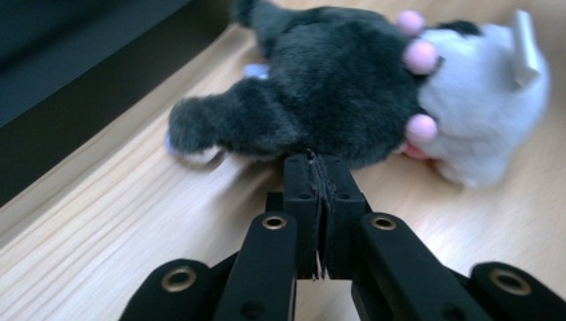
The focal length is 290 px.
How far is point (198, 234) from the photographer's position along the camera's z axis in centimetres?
11.4

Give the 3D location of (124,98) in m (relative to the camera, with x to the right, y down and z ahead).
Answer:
(-0.073, -0.029, 0.133)

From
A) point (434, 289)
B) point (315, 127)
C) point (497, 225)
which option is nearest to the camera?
point (434, 289)

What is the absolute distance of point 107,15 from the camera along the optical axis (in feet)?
0.54

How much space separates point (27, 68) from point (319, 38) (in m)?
0.14

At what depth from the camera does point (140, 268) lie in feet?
0.35

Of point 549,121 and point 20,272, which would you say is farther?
point 549,121

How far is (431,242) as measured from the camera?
0.383ft

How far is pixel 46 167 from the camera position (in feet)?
0.39

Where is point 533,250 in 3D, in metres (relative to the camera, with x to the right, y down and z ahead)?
(0.102, 0.037, 0.117)

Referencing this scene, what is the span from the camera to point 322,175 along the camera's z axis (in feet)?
0.27

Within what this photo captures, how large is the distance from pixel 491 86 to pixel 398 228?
6.7cm

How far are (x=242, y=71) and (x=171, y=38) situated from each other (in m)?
0.04

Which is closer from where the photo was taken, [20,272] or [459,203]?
[20,272]

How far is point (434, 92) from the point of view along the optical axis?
10.4cm

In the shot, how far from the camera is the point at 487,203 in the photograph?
12.6 cm

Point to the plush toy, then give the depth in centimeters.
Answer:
(347,94), 10.4 centimeters

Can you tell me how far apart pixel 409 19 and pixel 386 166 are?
6.1 centimetres
